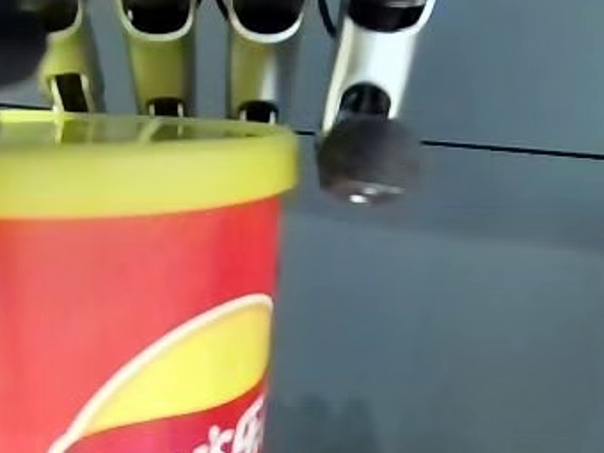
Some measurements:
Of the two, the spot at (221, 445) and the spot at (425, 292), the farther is the spot at (425, 292).
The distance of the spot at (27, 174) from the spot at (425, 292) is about 10 inches.
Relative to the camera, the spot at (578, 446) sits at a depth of 11 inches.
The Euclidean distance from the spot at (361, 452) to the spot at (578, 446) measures 4 inches.
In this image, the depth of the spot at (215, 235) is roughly 3 inches.
